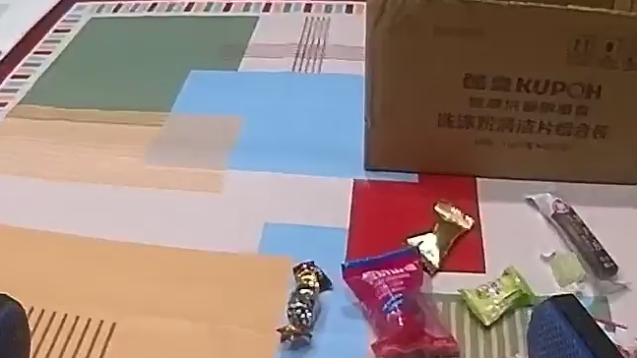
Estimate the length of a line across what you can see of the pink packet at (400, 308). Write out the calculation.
Actual size ≈ 3.9 cm
Endpoints: (368, 321), (429, 297)
Size in the image = sqrt((429 - 368)^2 + (321 - 297)^2) = 66 px
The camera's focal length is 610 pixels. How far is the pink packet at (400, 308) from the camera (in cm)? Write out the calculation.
Depth = focal length * actual size / size in the image = 610 * 3.9 / 66 = 36.0 cm
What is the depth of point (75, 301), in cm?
38.5
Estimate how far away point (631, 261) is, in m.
0.376
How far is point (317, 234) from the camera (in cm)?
42.5
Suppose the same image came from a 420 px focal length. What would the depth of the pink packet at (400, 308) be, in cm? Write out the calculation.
Depth = focal length * actual size / size in the image = 420 * 3.9 / 66 = 24.8 cm
